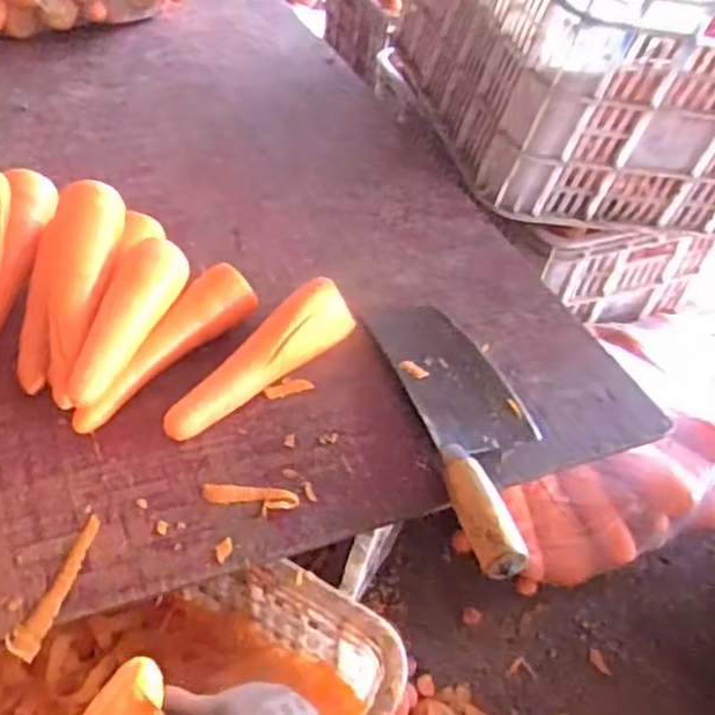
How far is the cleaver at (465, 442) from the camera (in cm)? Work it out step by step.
Endpoints: (391, 308), (518, 574)
Actual size: about 23.3 cm
Size in pixels = sqrt((518 - 391)^2 + (574 - 308)^2) = 295 px
Focal length: about 750 px
Depth = focal length * actual size / size in pixels = 750 * 23.3 / 295 = 59.2 cm
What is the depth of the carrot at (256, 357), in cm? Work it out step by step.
Endpoints: (162, 423), (345, 301)
Actual size: about 17.6 cm
Size in pixels = sqrt((345 - 162)^2 + (423 - 301)^2) = 220 px
Depth = focal length * actual size / size in pixels = 750 * 17.6 / 220 = 60.0 cm
